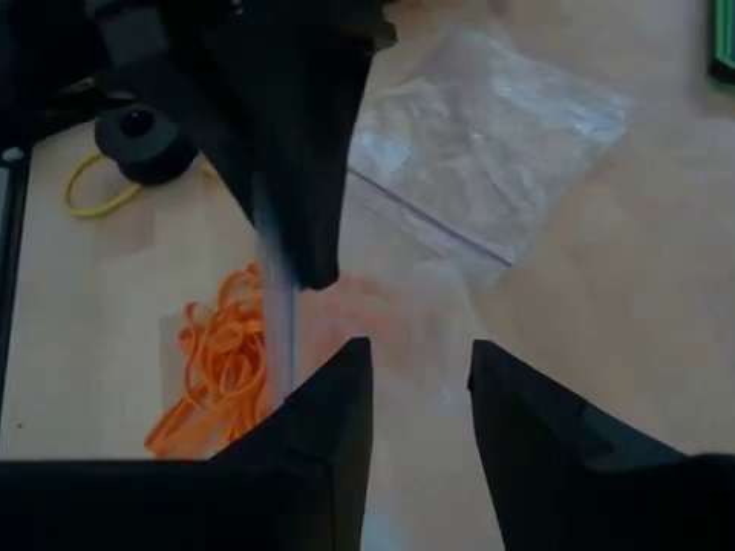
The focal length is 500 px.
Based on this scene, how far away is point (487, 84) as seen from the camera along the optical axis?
0.362m

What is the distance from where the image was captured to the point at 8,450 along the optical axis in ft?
1.026

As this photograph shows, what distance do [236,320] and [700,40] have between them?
14.20 inches

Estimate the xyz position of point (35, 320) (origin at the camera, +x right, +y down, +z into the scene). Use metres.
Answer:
(-0.240, 0.033, 0.357)

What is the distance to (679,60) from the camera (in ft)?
1.098

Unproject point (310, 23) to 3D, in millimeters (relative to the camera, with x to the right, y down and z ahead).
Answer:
(-13, -59, 116)

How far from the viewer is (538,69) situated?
14.09 inches

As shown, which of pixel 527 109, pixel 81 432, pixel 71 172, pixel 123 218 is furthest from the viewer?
pixel 71 172

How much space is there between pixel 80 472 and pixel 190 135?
0.400ft

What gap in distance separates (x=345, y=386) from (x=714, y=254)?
275mm

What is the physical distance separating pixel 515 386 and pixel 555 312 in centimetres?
21.4

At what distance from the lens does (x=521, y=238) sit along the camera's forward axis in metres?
0.301

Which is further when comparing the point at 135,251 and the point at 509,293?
the point at 135,251

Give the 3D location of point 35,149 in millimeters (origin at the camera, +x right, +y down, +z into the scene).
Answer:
(-301, -114, 448)

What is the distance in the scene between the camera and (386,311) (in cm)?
29.9

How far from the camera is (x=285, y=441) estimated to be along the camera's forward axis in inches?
2.47

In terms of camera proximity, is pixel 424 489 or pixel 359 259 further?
pixel 359 259

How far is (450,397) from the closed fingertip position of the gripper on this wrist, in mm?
170

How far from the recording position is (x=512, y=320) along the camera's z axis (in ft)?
0.919

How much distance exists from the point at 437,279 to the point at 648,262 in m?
0.118

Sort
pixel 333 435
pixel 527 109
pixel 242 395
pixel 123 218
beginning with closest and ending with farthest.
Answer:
pixel 333 435 < pixel 242 395 < pixel 527 109 < pixel 123 218

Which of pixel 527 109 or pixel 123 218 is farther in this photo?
pixel 123 218

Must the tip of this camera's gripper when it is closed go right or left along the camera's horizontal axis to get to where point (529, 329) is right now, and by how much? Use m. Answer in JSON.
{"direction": "right", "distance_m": 0.079}

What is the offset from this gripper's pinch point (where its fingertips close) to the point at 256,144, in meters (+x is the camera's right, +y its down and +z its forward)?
(-0.042, -0.056, 0.032)

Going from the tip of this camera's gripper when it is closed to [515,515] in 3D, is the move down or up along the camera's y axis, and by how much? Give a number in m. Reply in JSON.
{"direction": "down", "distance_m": 0.018}

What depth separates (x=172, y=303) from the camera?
1.104 ft

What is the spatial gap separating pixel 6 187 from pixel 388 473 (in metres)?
0.412
